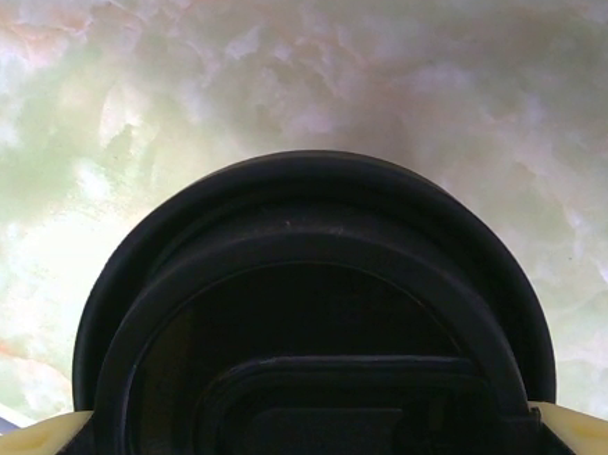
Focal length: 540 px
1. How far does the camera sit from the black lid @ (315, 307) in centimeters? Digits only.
8.3
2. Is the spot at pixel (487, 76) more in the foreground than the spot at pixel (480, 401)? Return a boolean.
False
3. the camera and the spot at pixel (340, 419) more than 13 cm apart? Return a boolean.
False
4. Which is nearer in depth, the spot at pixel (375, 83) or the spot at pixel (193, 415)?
spot at pixel (193, 415)
